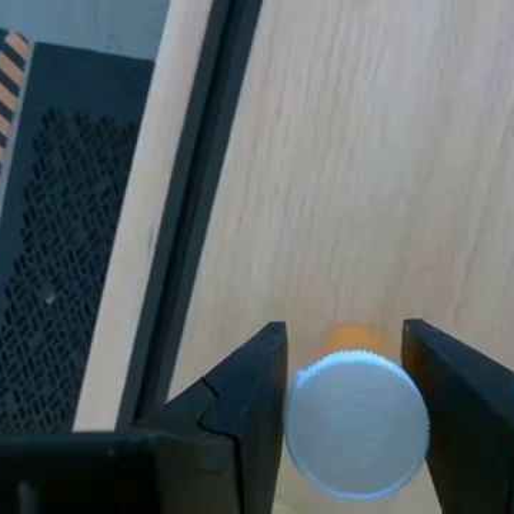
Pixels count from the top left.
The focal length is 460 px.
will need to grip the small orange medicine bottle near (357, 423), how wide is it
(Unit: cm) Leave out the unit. 2.4
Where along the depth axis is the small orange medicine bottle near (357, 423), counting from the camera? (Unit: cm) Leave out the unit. 7.7
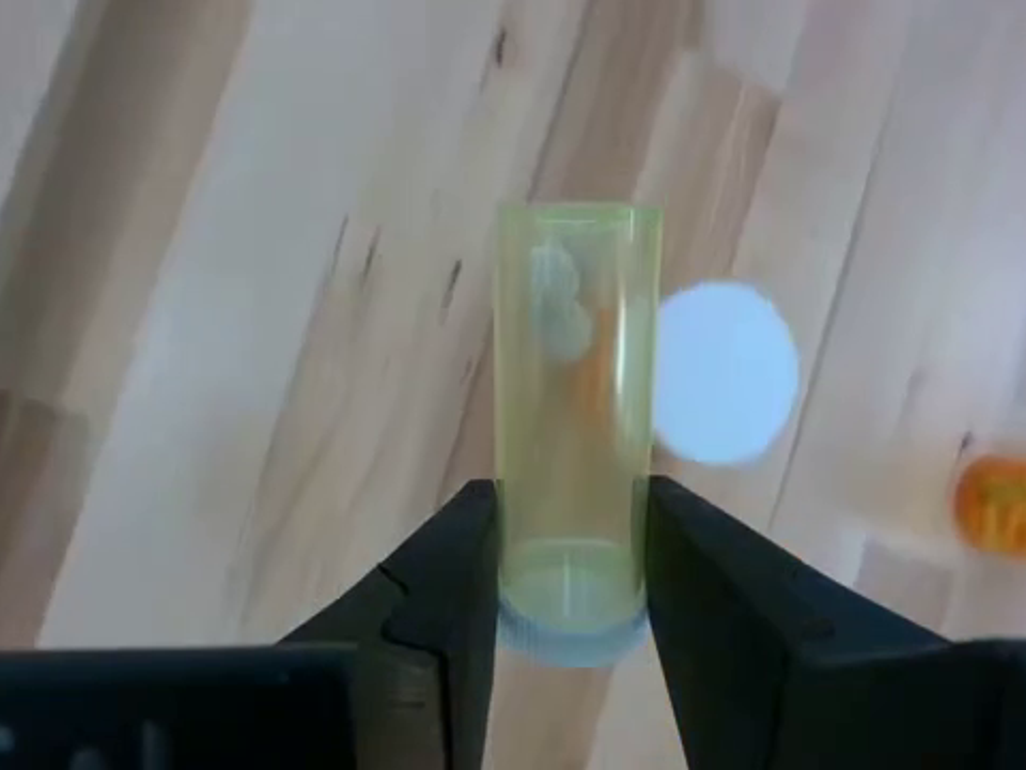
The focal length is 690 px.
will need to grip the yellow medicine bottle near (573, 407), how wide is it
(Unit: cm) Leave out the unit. 2.2
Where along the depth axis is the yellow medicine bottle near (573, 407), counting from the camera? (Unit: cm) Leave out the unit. 9.4
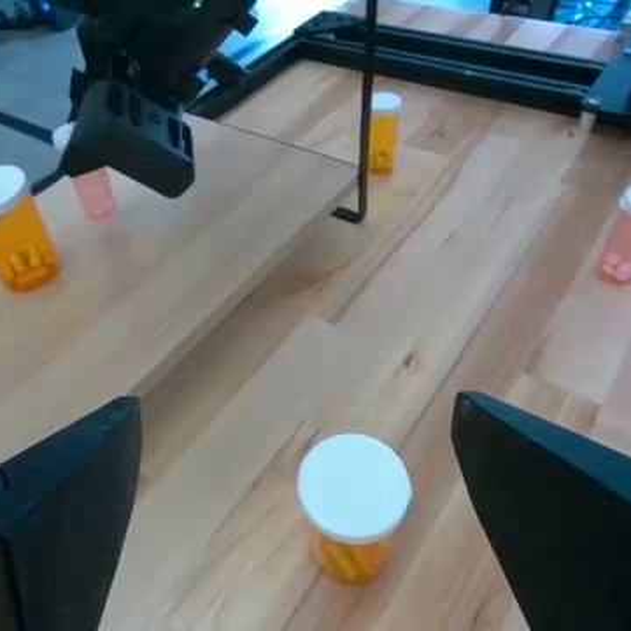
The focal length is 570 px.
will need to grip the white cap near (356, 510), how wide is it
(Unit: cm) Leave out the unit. 4.4
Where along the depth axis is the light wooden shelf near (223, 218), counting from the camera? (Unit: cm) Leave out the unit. 38.8
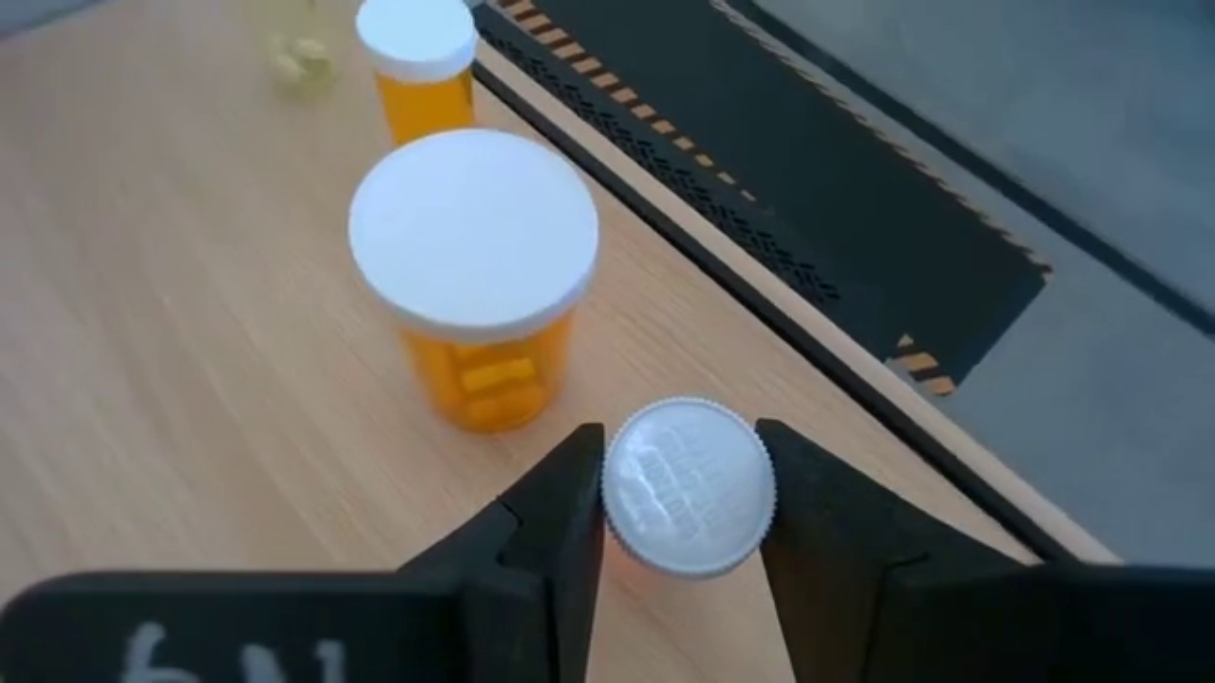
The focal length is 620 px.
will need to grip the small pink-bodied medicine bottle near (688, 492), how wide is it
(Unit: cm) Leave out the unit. 2.5
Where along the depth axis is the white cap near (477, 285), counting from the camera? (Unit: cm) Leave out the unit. 10.6
